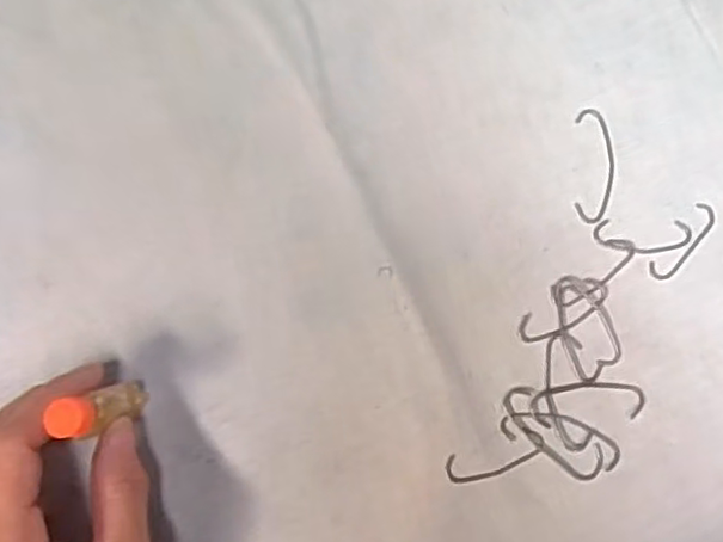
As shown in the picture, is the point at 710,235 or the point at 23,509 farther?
the point at 710,235

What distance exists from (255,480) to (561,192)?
0.569 ft

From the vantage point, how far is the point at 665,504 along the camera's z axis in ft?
1.05

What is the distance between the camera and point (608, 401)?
0.33 meters

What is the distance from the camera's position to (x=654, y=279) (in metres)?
0.33

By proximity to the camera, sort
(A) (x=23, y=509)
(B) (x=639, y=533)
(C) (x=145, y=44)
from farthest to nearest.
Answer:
(C) (x=145, y=44)
(B) (x=639, y=533)
(A) (x=23, y=509)

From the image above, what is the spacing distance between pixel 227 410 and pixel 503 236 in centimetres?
13.4

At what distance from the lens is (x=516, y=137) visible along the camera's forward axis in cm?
34.0

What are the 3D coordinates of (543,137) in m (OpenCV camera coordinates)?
(0.078, -0.057, 0.338)

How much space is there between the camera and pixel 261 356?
0.33 m

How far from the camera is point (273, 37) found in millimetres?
348

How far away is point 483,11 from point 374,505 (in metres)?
0.21

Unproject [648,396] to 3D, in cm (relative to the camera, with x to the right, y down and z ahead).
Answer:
(11.8, 5.2, 32.4)

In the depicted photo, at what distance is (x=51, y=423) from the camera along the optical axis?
279 millimetres

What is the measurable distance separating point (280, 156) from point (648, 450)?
196mm

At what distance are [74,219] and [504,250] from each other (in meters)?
0.18

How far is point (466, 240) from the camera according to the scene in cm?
33.4

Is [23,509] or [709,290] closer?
[23,509]

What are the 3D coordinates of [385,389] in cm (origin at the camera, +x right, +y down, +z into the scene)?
(1.0, 4.9, 32.8)

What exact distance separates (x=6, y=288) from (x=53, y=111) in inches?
3.04

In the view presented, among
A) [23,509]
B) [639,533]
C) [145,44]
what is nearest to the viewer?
[23,509]

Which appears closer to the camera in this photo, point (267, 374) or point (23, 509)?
point (23, 509)

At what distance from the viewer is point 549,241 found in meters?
0.33
